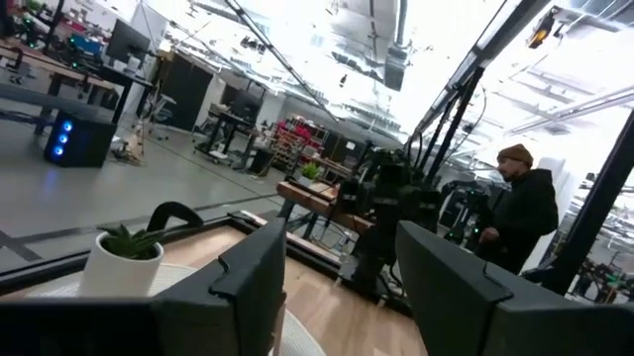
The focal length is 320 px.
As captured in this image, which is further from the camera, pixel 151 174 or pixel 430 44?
pixel 430 44

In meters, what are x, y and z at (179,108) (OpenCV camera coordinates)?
(-2.142, -1.119, 4.895)

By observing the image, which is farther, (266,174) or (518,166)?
(266,174)

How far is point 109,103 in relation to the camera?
3.677 meters

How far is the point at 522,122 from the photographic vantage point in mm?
4170

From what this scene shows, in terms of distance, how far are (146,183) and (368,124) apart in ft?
10.887

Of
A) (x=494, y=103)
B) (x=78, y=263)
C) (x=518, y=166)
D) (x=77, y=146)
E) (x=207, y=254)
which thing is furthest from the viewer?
(x=494, y=103)

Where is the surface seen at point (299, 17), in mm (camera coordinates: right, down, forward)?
(-294, -2424, 4714)

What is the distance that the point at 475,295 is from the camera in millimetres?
64

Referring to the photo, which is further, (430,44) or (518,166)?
(430,44)

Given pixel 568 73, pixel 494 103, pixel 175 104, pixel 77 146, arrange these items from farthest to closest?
pixel 175 104 → pixel 494 103 → pixel 568 73 → pixel 77 146

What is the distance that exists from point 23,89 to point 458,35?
4.412 m

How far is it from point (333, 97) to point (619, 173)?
15.426 feet

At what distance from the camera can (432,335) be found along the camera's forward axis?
8.2 cm

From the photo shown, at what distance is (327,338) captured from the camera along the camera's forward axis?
479 mm

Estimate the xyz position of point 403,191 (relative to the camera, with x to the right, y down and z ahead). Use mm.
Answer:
(155, 19, 590)

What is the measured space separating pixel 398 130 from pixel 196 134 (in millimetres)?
3276

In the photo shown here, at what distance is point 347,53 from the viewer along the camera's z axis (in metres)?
4.920

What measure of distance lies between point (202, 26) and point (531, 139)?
515.6cm

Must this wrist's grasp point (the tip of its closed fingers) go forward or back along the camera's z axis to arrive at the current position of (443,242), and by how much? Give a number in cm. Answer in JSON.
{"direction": "back", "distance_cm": 2.3}

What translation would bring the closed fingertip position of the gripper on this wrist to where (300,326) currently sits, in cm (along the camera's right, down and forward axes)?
(-3.9, 20.2, 37.4)

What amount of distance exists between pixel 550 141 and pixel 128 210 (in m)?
4.773

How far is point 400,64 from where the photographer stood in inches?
174.19

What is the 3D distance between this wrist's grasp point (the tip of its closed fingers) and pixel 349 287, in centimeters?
63.2

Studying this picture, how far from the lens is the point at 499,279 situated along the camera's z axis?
0.219 ft

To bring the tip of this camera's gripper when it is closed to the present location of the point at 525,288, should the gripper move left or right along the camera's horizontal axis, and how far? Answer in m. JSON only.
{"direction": "right", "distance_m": 0.031}

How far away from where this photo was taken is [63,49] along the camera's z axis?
3.309 meters
